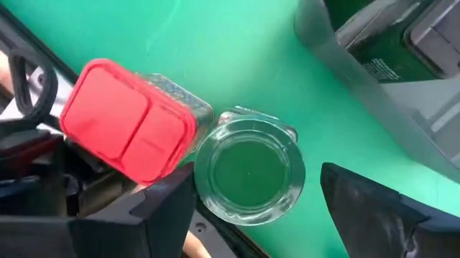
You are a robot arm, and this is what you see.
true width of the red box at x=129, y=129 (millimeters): 67
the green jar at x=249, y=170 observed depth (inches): 4
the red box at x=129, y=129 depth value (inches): 5
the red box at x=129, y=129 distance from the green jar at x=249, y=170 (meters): 0.07
